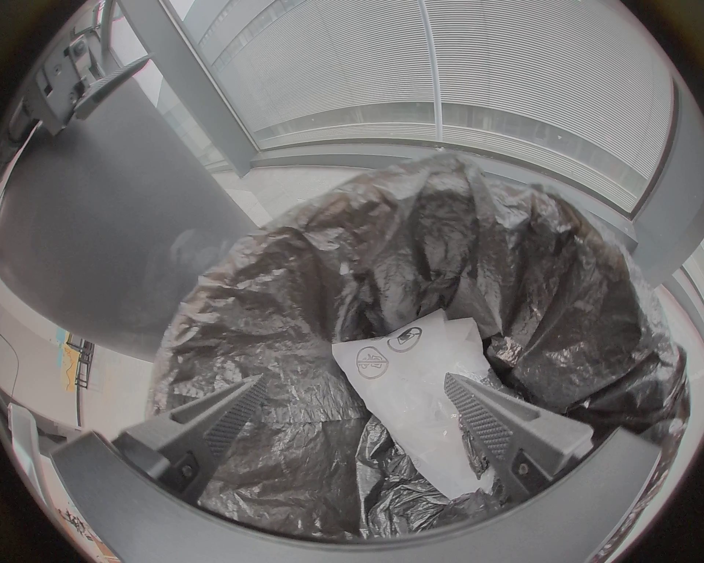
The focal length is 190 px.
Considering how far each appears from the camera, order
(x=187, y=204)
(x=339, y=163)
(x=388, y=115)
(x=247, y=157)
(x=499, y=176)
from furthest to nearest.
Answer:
(x=247, y=157) > (x=339, y=163) > (x=388, y=115) > (x=499, y=176) > (x=187, y=204)

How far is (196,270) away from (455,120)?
0.562m

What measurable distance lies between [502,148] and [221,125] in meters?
1.074

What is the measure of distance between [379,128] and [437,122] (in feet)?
0.549

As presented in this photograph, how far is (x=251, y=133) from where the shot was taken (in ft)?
2.376

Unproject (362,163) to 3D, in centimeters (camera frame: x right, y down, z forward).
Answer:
(3.2, -34.3, 49.7)

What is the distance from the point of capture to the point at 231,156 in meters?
0.732

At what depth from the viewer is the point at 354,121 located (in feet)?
1.516

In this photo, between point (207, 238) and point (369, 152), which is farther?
point (369, 152)

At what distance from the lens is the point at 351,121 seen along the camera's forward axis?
0.466m

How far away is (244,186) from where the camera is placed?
2.482 feet

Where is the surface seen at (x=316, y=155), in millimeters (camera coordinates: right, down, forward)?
(-118, -427, 568)

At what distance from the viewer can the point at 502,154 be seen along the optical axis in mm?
312

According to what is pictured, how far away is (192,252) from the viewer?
0.173m

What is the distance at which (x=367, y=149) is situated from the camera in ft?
1.552

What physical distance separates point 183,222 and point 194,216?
1.6 cm

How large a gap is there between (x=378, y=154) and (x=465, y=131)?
226 mm

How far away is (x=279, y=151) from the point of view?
711 mm

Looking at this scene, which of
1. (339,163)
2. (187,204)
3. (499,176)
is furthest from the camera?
(339,163)

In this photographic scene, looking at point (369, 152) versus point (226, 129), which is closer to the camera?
point (369, 152)

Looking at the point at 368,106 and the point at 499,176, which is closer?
the point at 499,176

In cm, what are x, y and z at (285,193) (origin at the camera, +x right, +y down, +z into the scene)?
(-21.9, -29.4, 57.8)

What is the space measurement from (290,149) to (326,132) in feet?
0.681
